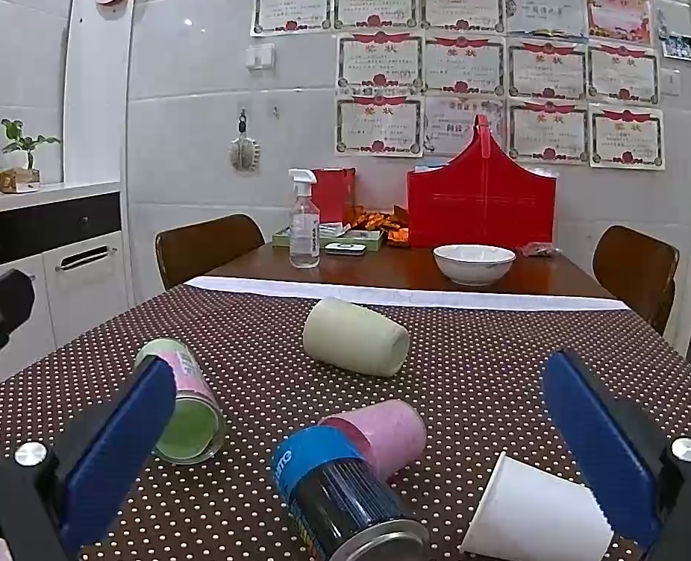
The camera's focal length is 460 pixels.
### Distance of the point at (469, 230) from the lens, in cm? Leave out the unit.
122.1

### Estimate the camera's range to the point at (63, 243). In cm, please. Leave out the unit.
131.3

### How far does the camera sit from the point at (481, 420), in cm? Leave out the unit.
42.8

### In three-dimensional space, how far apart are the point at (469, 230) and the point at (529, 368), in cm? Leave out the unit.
74.7

